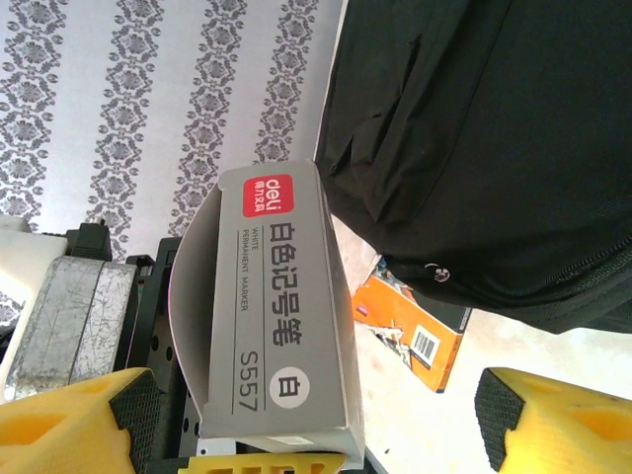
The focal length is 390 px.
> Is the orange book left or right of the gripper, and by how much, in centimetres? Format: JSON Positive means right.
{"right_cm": 11.0}
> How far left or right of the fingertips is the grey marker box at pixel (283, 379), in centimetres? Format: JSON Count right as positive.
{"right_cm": -0.8}
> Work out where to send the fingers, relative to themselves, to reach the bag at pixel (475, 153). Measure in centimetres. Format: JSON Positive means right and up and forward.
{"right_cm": 9.8, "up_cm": 1.7, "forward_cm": 16.9}
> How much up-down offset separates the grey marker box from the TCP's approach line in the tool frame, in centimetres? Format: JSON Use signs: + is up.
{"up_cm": 0.3}
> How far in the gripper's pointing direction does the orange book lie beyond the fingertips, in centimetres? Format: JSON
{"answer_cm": 25.2}
